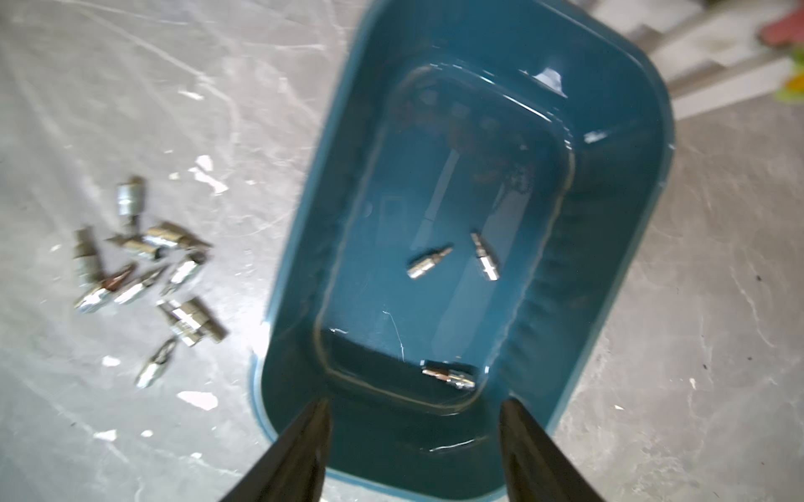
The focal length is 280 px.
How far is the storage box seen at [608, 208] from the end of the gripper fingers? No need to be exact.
6 inches
